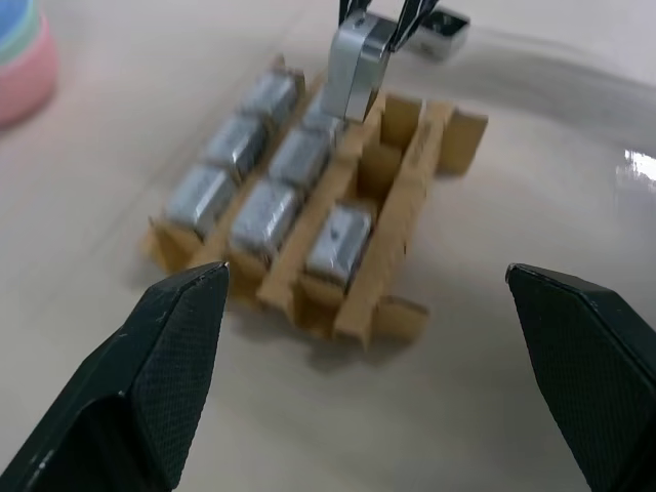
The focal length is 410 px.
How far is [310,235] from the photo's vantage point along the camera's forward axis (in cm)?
21.6

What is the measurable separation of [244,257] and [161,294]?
0.142 m

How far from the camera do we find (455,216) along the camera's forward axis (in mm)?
272

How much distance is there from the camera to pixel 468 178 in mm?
289

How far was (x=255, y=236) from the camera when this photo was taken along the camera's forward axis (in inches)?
8.27

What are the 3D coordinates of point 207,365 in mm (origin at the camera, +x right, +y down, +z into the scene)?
(-25, 25, 85)

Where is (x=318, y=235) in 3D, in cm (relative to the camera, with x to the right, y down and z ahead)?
(-0.5, -0.7, 21.2)

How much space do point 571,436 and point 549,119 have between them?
0.310 meters

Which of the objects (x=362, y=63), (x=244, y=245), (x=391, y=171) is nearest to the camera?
(x=362, y=63)

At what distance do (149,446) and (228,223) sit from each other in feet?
0.566

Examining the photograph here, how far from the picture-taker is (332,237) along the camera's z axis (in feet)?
0.676

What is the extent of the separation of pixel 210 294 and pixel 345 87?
13.4 cm

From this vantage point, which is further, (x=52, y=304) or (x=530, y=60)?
(x=530, y=60)

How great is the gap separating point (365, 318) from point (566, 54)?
331 mm

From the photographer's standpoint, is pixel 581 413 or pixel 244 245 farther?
pixel 244 245

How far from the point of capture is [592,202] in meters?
0.278

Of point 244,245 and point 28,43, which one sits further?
point 28,43

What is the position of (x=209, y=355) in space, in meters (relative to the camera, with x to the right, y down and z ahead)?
(-0.026, 0.023, 0.087)

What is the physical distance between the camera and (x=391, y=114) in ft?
0.921

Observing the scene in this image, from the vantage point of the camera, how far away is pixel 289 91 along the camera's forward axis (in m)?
0.278

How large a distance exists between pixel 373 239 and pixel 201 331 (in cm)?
14.7

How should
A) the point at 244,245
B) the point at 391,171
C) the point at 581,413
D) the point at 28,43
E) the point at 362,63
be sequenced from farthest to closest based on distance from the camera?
the point at 28,43
the point at 391,171
the point at 244,245
the point at 362,63
the point at 581,413

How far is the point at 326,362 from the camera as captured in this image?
0.222 metres
